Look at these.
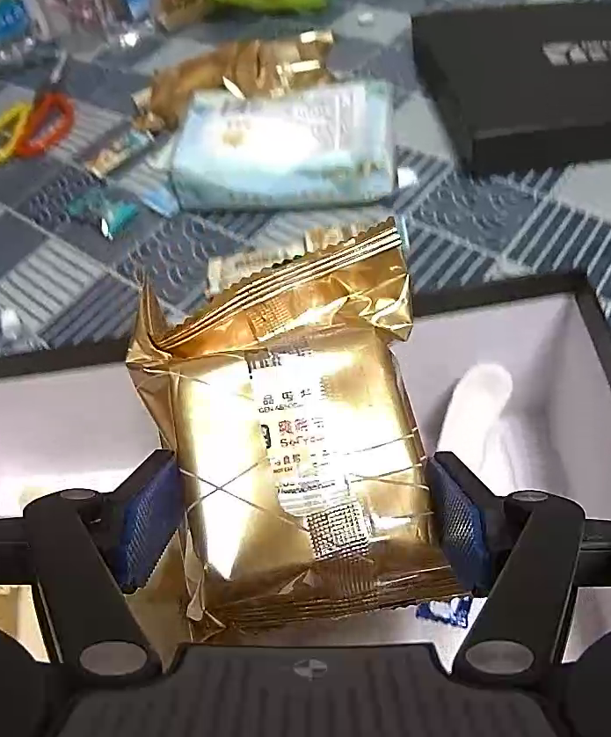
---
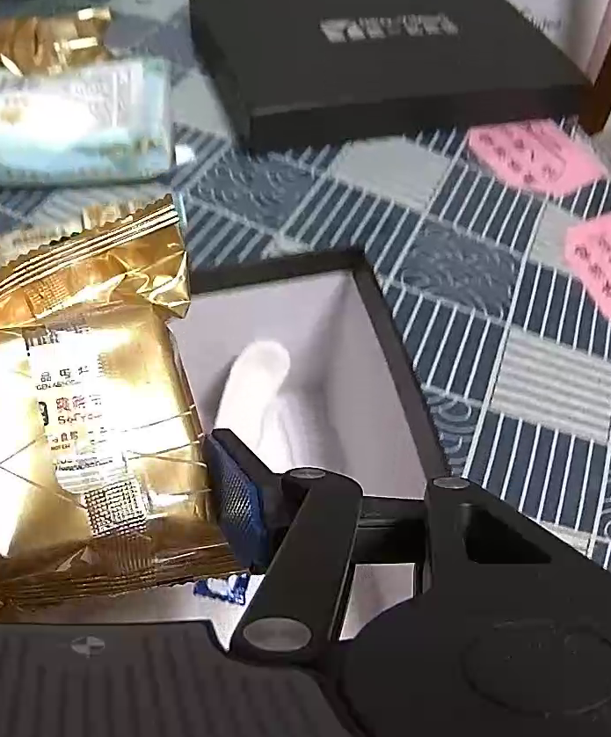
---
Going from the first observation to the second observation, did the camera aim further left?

No.

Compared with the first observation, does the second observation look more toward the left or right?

Right.

